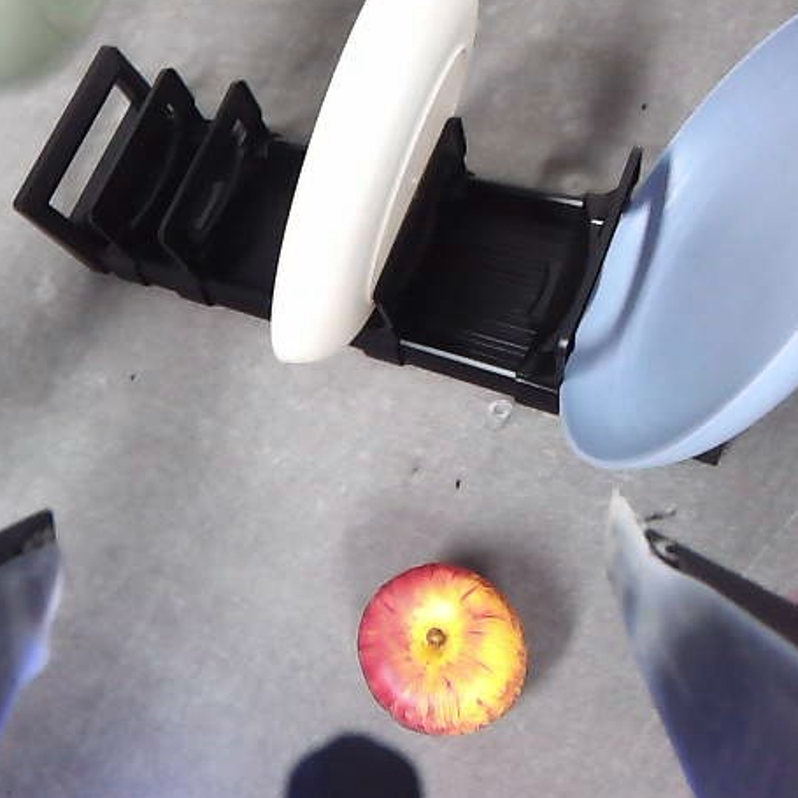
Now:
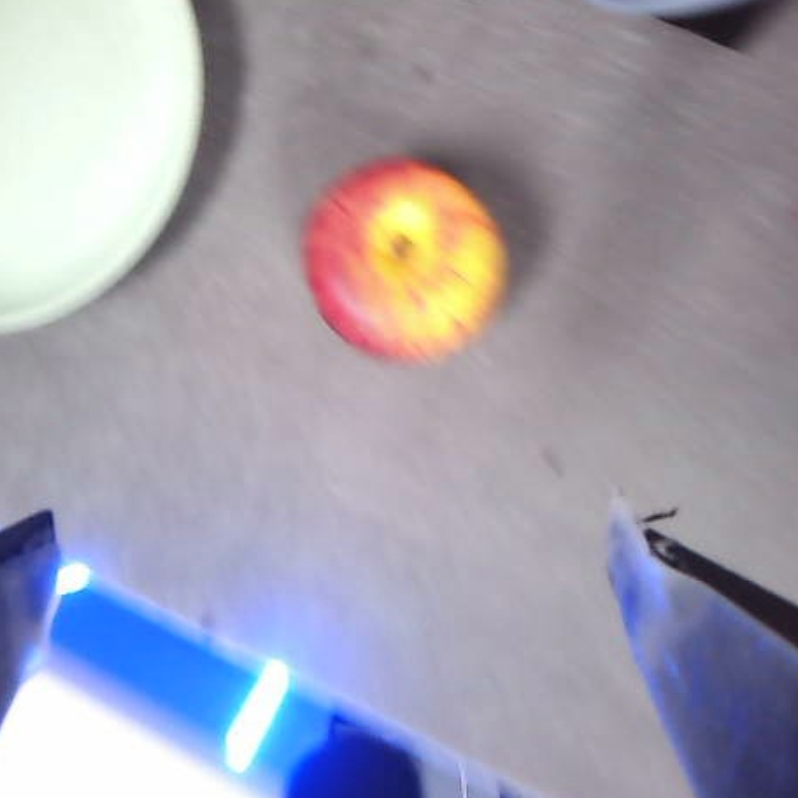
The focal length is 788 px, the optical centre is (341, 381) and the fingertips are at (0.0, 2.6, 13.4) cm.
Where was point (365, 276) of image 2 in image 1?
[405, 661]
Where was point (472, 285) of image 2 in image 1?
[494, 672]
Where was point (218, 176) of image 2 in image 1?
[298, 566]
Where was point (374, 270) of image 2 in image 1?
[412, 657]
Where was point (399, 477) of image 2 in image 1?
out of view
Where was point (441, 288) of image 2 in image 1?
[467, 674]
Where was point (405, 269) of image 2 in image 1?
[437, 657]
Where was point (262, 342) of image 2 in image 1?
[327, 712]
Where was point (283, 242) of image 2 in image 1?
[347, 620]
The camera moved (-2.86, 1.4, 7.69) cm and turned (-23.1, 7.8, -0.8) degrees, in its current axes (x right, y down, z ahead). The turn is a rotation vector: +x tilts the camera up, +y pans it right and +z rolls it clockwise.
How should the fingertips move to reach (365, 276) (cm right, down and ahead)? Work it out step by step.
Same point in image 1: (405, 661)
Lens distortion: small
Without the rotation = (405, 661) rotated by (23.1, -7.8, 0.8) degrees = (294, 332)
Disparity in x = 294 - 365 = -71 px
Pixels from centre = 294 - 341 = -47 px
Depth = (focal length * move right - pixels from centre * move ahead) / disparity = (788 * (-2.86) - (-47) * 7.69) / (-71) = (-2253.68 - (-361.43)) / (-71) = -1892.25 / (-71) = 26.7 cm
Right of the camera = (x - centre x) * depth / focal length = (365 - 341) * 26.7 / 788 = 0.8 cm
Down from the camera = (y - centre y) * depth / focal length = (276 - 381) * 26.7 / 788 = -3.6 cm
From the fingertips = (right, down, depth) - fingertips = (0.8, -3.6, 26.7) - (0.0, 2.6, 13.4) = (0.8, -6.2, 13.3) cm
Would the fingertips close on that exact spot? no
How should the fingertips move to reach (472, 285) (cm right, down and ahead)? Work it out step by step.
Same point in image 1: (494, 672)
Lens distortion: small
Without the rotation = (494, 672) rotated by (23.1, -7.8, 0.8) degrees = (376, 341)
Disparity in x = 376 - 472 = -96 px
Pixels from centre = 376 - 341 = 35 px
Depth = (focal length * move right - pixels from centre * move ahead) / disparity = (788 * (-2.86) - 35 * 7.69) / (-96) = (-2253.68 - 269.15) / (-96) = -2522.83 / (-96) = 26.3 cm
Right of the camera = (x - centre x) * depth / focal length = (472 - 341) * 26.3 / 788 = 4.4 cm
Down from the camera = (y - centre y) * depth / focal length = (285 - 381) * 26.3 / 788 = -3.2 cm
From the fingertips = (right, down, depth) - fingertips = (4.4, -3.2, 26.3) - (0.0, 2.6, 13.4) = (4.4, -5.8, 12.9) cm
Would the fingertips close on that exact spot? no
